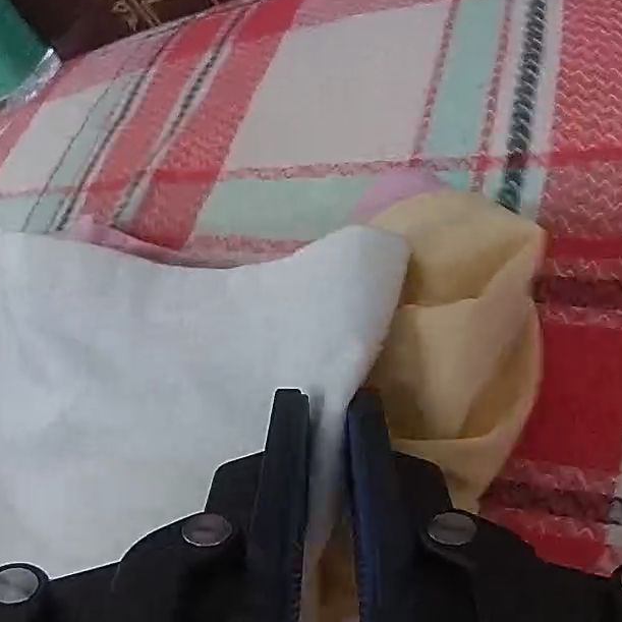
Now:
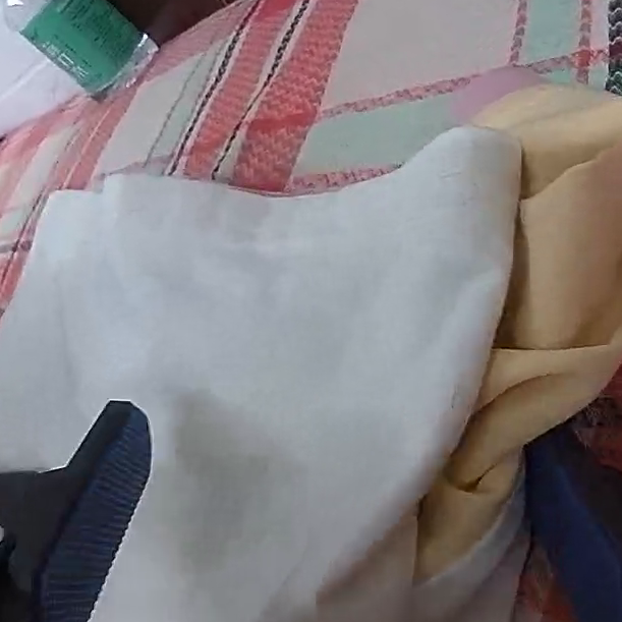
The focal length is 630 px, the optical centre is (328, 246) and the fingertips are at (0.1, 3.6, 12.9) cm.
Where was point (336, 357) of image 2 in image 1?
[230, 428]
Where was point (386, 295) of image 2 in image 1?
[279, 377]
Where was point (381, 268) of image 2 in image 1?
[275, 351]
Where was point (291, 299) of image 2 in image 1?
[188, 369]
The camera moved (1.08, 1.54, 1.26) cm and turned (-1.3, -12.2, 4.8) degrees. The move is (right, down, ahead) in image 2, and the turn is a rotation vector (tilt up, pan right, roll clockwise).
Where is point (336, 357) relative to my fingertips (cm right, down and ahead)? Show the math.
Same point in image 1: (230, 428)
Lens distortion: too large to triangulate
Estimated depth: about 11.9 cm
Right of the camera = (x - centre x) * depth / focal length = (336 - 328) * 11.9 / 630 = 0.2 cm
Down from the camera = (y - centre y) * depth / focal length = (357 - 246) * 11.9 / 630 = 2.1 cm
From the fingertips = (right, down, depth) - fingertips = (0.2, 2.1, 11.9) - (0.1, 3.6, 12.9) = (0.1, -1.5, -1.0) cm
Between the fingers? maybe
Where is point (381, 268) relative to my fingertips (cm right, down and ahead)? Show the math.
Same point in image 1: (275, 351)
Lens distortion: small
With the camera's turn undone = (275, 351) rotated by (1.3, 12.2, -4.8) degrees = (418, 335)
Disparity in y = 335 - 268 = 67 px
Pixels from centre = 335 - 246 = 89 px
Depth = (focal length * move down - pixels from centre * move ahead) / disparity = (630 * 1.54 - 89 * 1.26) / 67 = (970.2 - 112.14) / 67 = 858.06 / 67 = 12.8 cm
Right of the camera = (x - centre x) * depth / focal length = (381 - 328) * 12.8 / 630 = 1.1 cm
Down from the camera = (y - centre y) * depth / focal length = (268 - 246) * 12.8 / 630 = 0.4 cm
From the fingertips = (right, down, depth) - fingertips = (1.1, 0.4, 12.8) - (0.1, 3.6, 12.9) = (1.0, -3.2, -0.1) cm
Between the fingers? no
